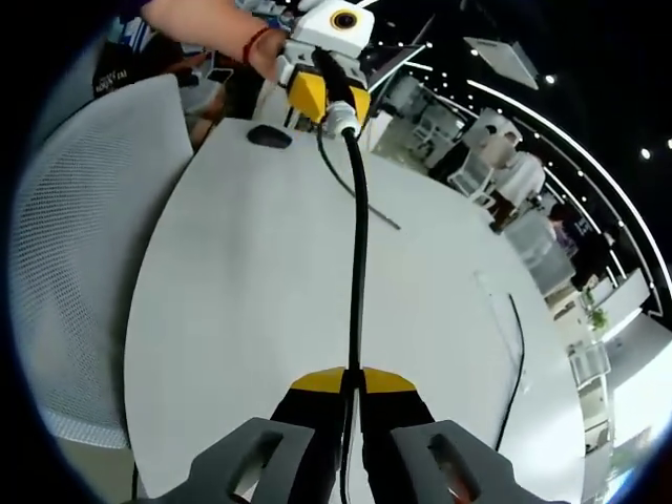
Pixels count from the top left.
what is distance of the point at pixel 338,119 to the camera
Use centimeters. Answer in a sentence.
The camera is separated from the point at pixel 338,119 by 11 cm.
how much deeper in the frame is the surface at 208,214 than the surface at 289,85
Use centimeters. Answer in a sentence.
The depth offset of the surface at 208,214 relative to the surface at 289,85 is 11 cm.
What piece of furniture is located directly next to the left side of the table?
A grey mesh chair is next to the left side of the table.
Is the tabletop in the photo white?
Yes, it is white.
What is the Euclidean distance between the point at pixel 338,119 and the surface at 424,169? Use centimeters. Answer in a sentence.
In the real scene, the point at pixel 338,119 and the surface at 424,169 are separated by 405 cm, point to point.
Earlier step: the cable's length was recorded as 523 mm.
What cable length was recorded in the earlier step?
The recorded cable length was 523 mm.
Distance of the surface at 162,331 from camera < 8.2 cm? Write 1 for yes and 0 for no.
0
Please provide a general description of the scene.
A gripper with black and yellow tips holds a black cable above a white table in what appears to be an office. At the far end of the cable, a hand holds a white and yellow device. Chairs, several people and bright linear ceiling lights are visible in the background.
